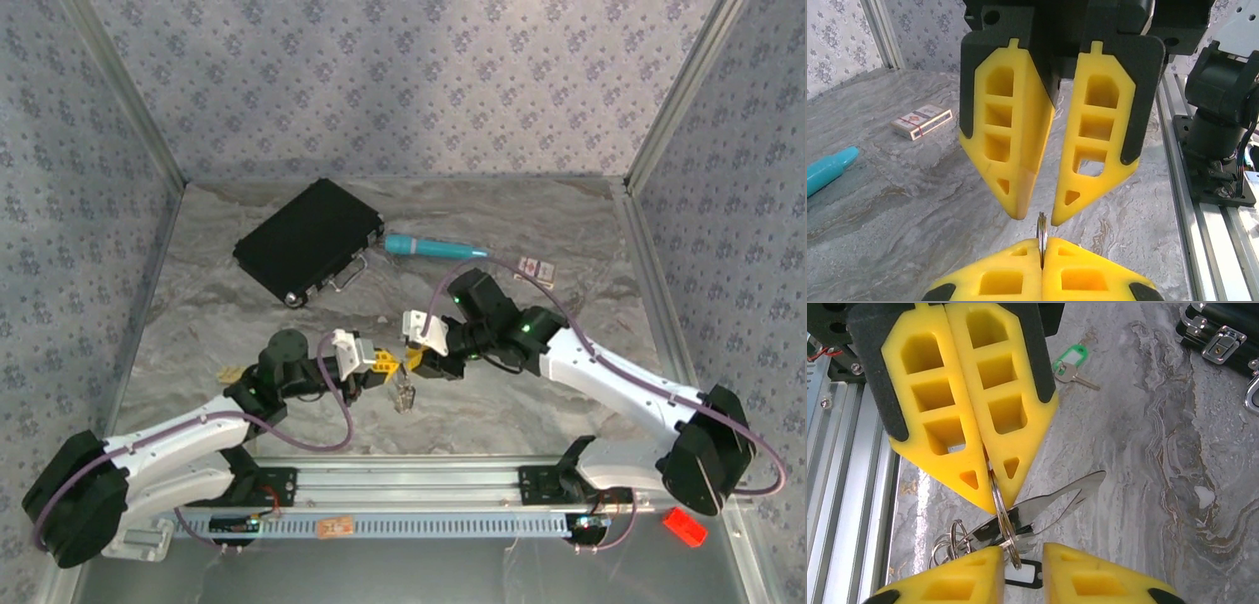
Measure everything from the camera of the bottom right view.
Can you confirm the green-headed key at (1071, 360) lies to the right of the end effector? Yes
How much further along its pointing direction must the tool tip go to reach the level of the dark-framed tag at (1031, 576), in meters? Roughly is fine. Estimated 0.11 meters.
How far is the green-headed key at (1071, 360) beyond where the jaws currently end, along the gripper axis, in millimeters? Approx. 279 millimeters.
